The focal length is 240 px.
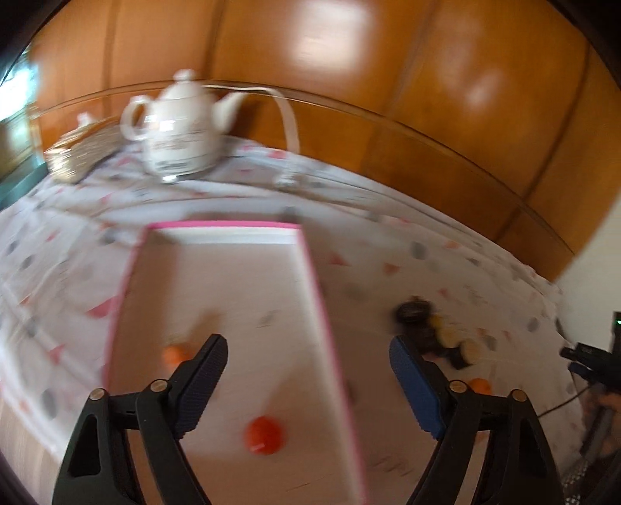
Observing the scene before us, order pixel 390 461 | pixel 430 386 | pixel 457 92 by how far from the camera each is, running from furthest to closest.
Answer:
pixel 457 92, pixel 390 461, pixel 430 386

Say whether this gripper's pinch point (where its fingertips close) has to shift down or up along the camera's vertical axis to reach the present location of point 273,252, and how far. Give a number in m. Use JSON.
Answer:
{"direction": "up", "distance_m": 0.057}

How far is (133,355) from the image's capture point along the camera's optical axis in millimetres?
161

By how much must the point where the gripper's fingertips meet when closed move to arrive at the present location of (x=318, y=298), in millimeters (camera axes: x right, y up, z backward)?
(9, 9, -89)

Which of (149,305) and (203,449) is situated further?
(149,305)

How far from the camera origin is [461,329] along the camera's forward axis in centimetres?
29.0

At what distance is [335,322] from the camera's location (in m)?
0.245

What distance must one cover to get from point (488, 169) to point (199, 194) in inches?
21.84

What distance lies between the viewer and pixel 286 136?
1.388 ft

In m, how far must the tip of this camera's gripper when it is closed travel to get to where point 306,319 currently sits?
0.105

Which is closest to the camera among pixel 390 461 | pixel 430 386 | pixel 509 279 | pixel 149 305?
pixel 430 386

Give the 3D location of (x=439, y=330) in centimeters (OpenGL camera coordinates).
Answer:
(15.7, -7.2, -25.0)

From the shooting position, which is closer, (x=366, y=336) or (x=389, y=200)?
(x=366, y=336)

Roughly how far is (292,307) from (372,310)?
96 millimetres

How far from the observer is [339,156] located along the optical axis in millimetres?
435

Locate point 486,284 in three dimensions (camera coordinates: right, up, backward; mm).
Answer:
(335, -27, -358)

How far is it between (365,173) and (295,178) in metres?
0.145

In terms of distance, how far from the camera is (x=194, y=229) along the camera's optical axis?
0.253 m

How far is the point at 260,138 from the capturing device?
433mm

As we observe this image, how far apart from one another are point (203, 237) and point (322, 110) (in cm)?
32.2

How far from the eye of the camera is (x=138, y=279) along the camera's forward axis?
0.673ft

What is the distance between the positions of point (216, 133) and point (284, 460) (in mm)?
452

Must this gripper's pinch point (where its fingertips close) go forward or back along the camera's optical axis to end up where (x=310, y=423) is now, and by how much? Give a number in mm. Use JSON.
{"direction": "forward", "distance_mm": 37}

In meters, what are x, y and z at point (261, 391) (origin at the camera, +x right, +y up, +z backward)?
(-0.039, -0.100, -0.177)

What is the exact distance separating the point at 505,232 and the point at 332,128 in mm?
490

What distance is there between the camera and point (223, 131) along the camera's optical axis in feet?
1.152

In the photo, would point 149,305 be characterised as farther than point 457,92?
No
